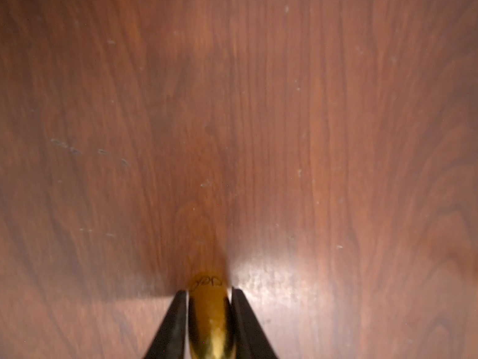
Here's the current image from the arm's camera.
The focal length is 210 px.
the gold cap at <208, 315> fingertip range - 18 mm
